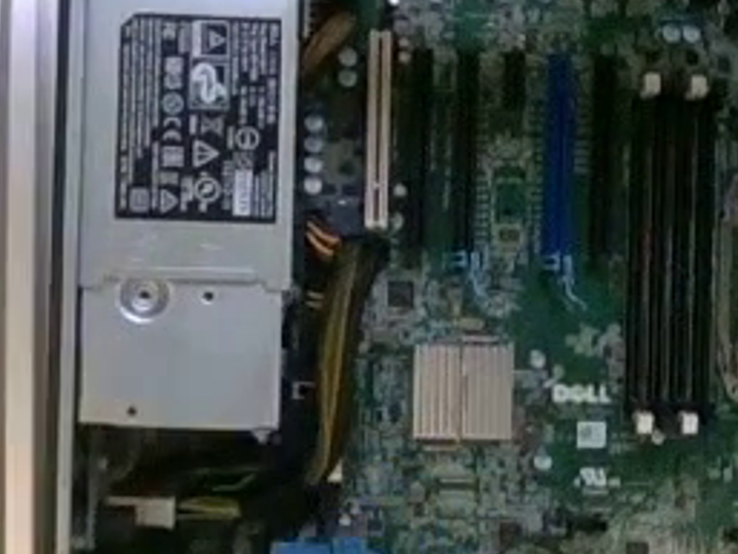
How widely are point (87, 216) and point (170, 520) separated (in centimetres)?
12.5

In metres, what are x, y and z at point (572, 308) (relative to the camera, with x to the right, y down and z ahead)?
(0.090, 0.015, 0.516)

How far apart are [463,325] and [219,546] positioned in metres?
0.15

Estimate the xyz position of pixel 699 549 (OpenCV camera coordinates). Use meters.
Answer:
(0.150, 0.125, 0.518)

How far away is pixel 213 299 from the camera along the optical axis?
1.153ft

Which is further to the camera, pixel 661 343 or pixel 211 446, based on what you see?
pixel 661 343

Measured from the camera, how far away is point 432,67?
0.51m

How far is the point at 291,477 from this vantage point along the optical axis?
0.43 metres

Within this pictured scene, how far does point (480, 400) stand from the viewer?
1.644ft

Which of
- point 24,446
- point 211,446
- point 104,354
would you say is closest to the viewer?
point 104,354

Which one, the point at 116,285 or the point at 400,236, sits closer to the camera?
the point at 116,285

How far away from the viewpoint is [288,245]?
0.35m

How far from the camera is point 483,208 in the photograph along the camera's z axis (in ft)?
1.69

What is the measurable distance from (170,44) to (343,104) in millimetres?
159

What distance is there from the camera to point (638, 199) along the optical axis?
52.2cm

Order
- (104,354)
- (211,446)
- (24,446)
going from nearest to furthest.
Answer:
(104,354), (211,446), (24,446)

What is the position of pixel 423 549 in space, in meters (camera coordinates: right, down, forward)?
(0.024, 0.122, 0.499)

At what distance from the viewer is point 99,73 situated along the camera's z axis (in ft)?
1.15

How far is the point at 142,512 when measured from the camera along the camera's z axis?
1.317 feet

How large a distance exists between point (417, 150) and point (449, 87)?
1.28 inches

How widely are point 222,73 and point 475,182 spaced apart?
18.1cm

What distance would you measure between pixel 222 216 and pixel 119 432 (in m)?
0.09
